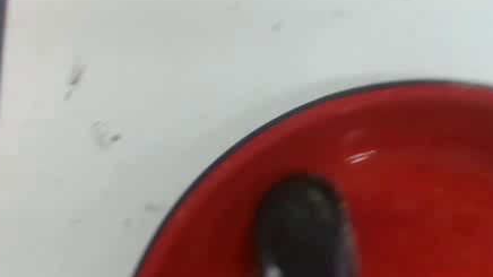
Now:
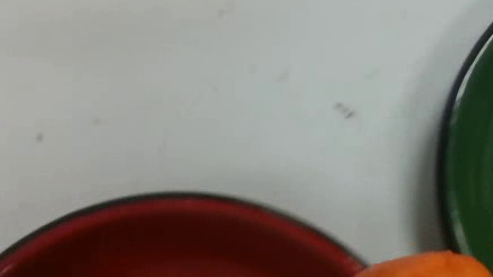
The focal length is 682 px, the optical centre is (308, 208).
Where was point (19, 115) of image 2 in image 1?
[252, 3]
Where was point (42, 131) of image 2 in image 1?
[275, 20]
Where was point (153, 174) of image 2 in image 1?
[391, 71]
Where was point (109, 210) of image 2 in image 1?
[368, 93]
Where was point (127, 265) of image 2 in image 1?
[366, 160]
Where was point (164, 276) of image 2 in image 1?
[403, 176]
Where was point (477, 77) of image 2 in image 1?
out of view
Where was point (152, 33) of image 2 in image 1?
out of view
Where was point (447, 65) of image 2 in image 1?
out of view
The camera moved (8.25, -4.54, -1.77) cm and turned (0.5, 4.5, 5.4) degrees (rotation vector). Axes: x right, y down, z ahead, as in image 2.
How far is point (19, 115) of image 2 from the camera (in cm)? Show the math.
In image 1: (252, 3)
Lens distortion: small
With the camera's turn undone = (252, 3) rotated by (-0.5, -4.5, -5.4) degrees = (179, 16)
Parallax in x = 179 − 19 = 160 px
Pixels from centre = 179 − 308 = -129 px
Depth = (focal length × move right − pixels from centre × move ahead) ÷ parallax = (682 × 8.25 − (-129) × (-1.77)) ÷ 160 = (5626.5 − 228.33) ÷ 160 = 5398.17 ÷ 160 = 33.7 cm
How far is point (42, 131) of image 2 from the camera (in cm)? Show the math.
In image 1: (275, 20)
Lens distortion: small
With the camera's turn undone = (275, 20) rotated by (-0.5, -4.5, -5.4) degrees = (204, 31)
Parallax in x = 204 − 42 = 162 px
Pixels from centre = 204 − 308 = -104 px
Depth = (focal length × move right − pixels from centre × move ahead) ÷ parallax = (682 × 8.25 − (-104) × (-1.77)) ÷ 162 = (5626.5 − 184.08) ÷ 162 = 5442.42 ÷ 162 = 33.6 cm
